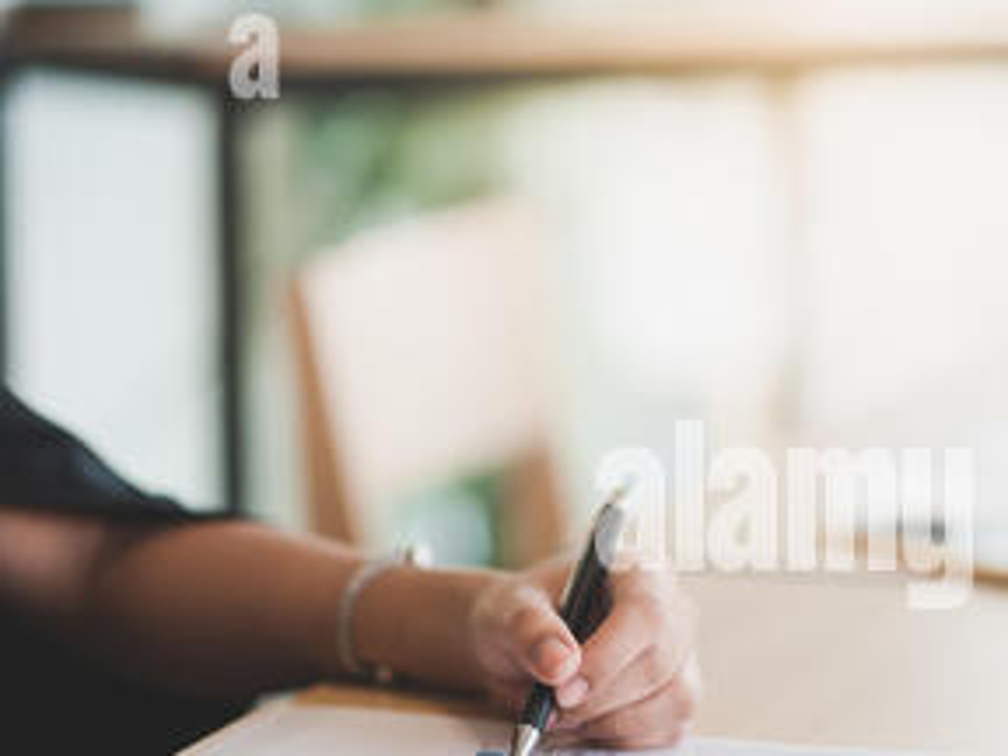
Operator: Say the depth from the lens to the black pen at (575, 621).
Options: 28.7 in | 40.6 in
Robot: 40.6 in
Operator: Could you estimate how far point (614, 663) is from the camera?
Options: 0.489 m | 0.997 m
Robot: 0.997 m
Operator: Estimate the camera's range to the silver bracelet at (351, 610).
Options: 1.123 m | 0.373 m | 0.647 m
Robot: 1.123 m
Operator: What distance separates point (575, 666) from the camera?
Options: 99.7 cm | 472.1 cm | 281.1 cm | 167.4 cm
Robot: 99.7 cm
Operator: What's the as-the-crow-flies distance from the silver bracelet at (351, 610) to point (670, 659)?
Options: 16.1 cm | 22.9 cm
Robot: 16.1 cm
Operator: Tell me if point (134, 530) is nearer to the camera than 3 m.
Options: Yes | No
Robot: Yes
